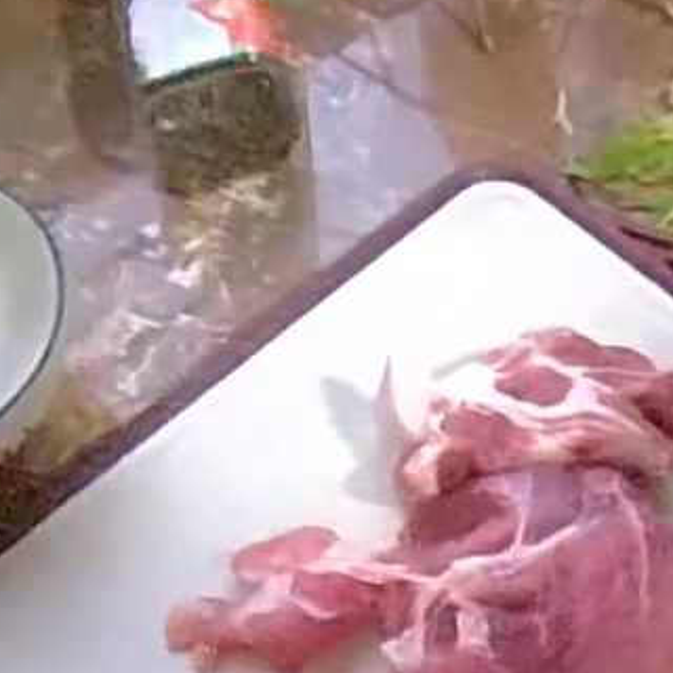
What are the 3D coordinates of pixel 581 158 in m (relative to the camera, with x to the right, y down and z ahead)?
(0.109, -0.079, 0.559)

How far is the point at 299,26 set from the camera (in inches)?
23.76

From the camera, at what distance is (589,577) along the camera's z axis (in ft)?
1.269

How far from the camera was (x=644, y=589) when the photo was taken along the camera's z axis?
0.388m

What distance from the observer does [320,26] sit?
61.0cm

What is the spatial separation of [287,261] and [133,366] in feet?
0.256

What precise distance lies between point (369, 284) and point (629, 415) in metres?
0.125

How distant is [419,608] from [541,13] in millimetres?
338

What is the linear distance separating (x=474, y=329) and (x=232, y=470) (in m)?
0.110

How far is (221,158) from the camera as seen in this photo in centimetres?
54.3

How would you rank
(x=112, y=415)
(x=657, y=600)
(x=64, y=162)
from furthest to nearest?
(x=64, y=162), (x=112, y=415), (x=657, y=600)

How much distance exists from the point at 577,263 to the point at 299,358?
0.399 feet

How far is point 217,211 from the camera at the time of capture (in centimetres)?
54.2

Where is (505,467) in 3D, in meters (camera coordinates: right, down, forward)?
(0.056, 0.044, 0.413)

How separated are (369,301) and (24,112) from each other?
0.184 metres

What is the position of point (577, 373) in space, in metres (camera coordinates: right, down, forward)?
(0.084, 0.013, 0.431)

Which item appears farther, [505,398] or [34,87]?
[34,87]

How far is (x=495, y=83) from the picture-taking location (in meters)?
0.591

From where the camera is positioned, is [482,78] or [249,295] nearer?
[249,295]

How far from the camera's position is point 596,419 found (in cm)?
41.9

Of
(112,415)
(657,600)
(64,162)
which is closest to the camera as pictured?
(657,600)

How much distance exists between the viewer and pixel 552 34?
610 mm
